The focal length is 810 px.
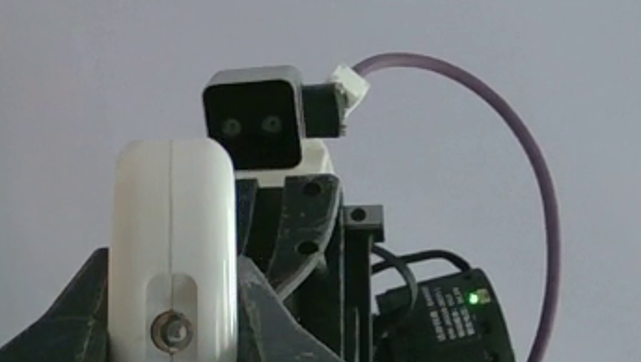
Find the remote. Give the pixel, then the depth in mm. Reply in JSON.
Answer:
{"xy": [174, 284], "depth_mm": 102}

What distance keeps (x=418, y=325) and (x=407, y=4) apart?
1.908 ft

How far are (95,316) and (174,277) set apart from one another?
1.5 centimetres

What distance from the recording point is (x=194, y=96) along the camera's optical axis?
0.866 m

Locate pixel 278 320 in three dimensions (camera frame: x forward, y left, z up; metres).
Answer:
(0.114, 0.006, -0.019)

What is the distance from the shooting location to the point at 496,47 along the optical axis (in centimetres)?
90.6

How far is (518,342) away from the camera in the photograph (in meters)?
0.886

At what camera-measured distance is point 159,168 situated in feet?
0.353

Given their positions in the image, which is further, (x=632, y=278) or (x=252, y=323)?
(x=632, y=278)

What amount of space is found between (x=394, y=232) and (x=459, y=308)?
0.503 meters

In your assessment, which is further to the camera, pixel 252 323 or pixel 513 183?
pixel 513 183

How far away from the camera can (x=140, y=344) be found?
100 millimetres

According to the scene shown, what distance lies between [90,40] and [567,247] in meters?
0.553

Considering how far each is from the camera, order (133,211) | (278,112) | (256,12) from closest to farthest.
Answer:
(133,211) < (278,112) < (256,12)

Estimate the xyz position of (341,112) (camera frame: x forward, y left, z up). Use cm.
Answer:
(35.7, -0.8, 3.0)

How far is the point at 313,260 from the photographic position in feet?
0.965

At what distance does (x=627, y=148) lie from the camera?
0.913 m

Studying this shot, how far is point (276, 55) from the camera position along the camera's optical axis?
0.879m
